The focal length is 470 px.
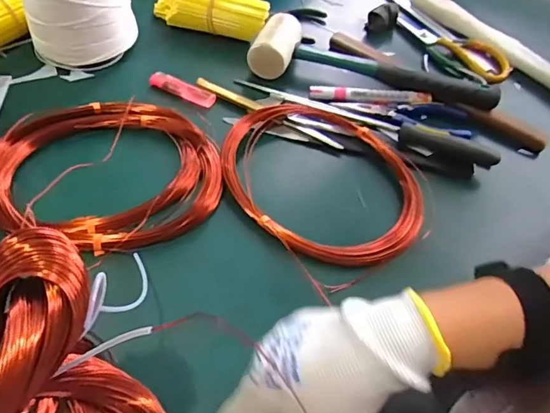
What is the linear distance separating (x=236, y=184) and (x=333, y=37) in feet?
0.883

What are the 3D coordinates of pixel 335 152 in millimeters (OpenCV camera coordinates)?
(66, -58, 506)

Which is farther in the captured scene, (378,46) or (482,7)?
(482,7)

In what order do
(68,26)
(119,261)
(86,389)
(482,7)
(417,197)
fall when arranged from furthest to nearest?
1. (482,7)
2. (68,26)
3. (417,197)
4. (119,261)
5. (86,389)

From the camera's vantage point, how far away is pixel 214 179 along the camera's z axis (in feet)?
1.510

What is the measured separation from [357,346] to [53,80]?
0.470 metres

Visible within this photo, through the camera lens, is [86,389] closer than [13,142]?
Yes

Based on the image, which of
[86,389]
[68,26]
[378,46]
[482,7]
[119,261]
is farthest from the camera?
[482,7]

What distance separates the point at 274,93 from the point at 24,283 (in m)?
0.375

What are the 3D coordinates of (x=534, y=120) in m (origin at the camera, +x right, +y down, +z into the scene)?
(0.331, -0.109, 0.596)

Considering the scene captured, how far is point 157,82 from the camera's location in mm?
543

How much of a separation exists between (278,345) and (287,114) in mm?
304

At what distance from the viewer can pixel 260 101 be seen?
1.778 feet

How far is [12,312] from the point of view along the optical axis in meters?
0.223

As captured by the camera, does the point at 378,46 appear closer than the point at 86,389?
No

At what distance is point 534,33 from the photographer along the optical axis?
86.3 cm

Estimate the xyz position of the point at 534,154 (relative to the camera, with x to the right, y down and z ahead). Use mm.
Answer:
(295, -59, 531)

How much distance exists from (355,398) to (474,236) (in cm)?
25.5

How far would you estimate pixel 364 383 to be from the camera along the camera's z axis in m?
0.256

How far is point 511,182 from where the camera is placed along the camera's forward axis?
20.04 inches

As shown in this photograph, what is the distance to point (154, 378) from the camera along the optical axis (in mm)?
367

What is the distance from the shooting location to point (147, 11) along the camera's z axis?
2.054 ft

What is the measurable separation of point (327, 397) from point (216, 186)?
248 mm
